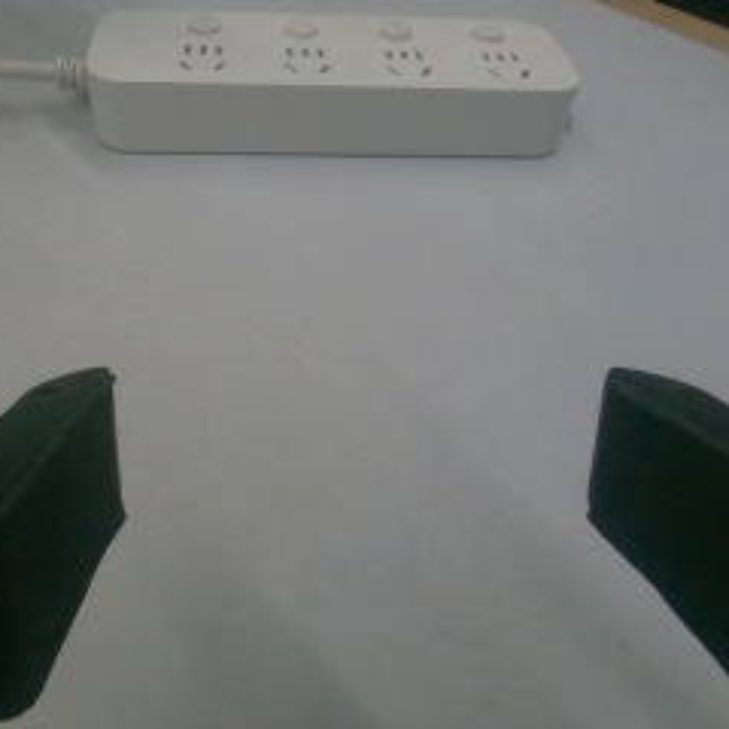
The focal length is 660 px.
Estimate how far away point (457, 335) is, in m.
0.214
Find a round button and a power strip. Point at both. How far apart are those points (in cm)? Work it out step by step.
Round button: pixel (302, 31), depth ≈ 28.4 cm
Power strip: pixel (208, 83), depth ≈ 25.3 cm
Offset in the image plane ≈ 5.1 cm
Depth offset = 28.4 - 25.3 = 3.1 cm
Total distance = √(offset in the image plane² + depth offset²) = √(5.1² + 3.1²) = 6.0 cm
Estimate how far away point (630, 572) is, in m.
0.163
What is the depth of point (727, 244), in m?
0.255
